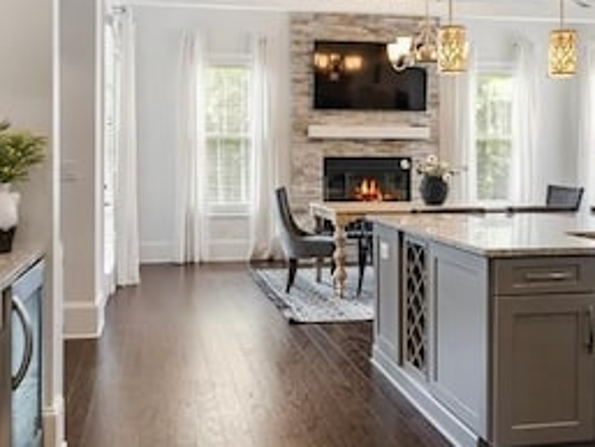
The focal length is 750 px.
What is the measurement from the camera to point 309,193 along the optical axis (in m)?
8.79

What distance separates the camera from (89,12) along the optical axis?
5.02 m

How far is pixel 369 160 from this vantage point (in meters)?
8.93

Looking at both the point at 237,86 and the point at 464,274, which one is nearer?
the point at 464,274

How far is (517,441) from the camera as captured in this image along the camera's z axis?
10.3ft

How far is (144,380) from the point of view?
4245mm

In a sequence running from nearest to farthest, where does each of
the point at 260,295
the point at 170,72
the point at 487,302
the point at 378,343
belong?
the point at 487,302, the point at 378,343, the point at 260,295, the point at 170,72

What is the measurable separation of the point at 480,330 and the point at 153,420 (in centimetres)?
157

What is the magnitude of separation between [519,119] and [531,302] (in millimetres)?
6819

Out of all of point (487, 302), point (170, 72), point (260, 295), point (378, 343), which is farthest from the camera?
point (170, 72)

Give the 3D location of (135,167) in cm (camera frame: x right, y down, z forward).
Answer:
(-169, -60, 781)

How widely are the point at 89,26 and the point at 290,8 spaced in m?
3.32

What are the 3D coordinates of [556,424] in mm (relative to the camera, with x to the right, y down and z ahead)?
(1052, 802, 3191)

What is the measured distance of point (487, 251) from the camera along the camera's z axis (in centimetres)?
306

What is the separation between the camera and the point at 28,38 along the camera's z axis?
9.48 feet

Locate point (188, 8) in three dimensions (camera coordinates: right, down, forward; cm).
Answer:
(-123, -244, 825)

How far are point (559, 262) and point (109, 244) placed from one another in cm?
441

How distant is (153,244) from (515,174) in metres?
4.51

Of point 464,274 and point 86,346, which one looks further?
point 86,346

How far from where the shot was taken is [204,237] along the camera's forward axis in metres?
8.62

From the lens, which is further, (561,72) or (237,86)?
(237,86)

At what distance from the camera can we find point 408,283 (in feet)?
13.4

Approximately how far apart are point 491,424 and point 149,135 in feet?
20.1
